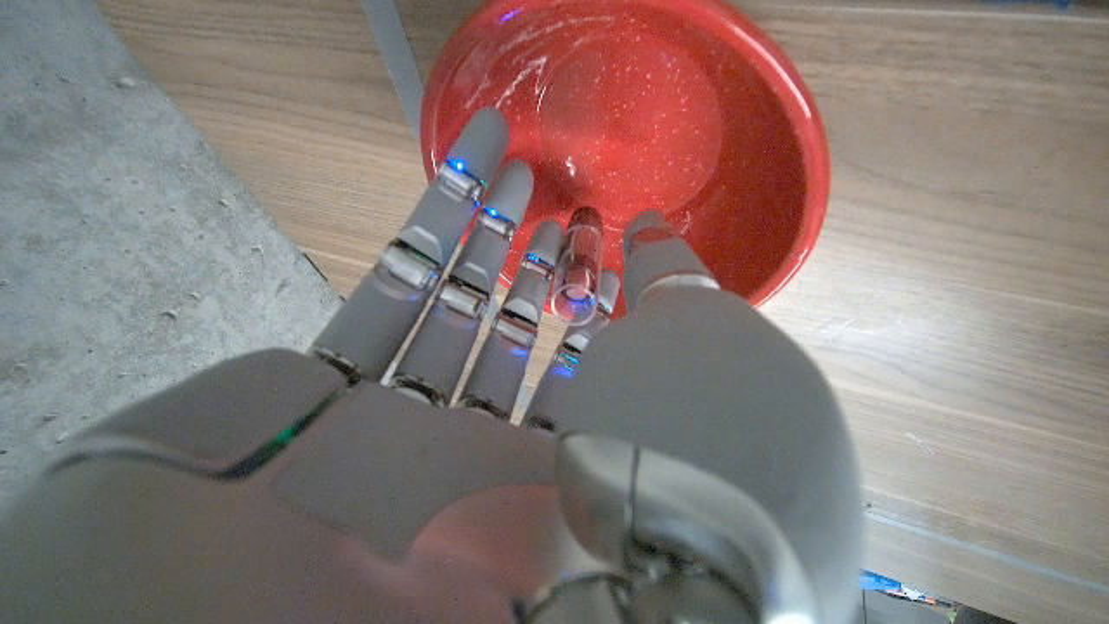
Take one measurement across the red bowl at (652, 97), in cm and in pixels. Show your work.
Actual size ≈ 14.3 cm
Edges: (422, 126), (826, 160)
Size in the image = √((826 - 422)² + (160 - 126)²) = 405 px
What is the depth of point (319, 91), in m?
0.232
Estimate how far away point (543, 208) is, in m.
0.225
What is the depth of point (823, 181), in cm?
12.1
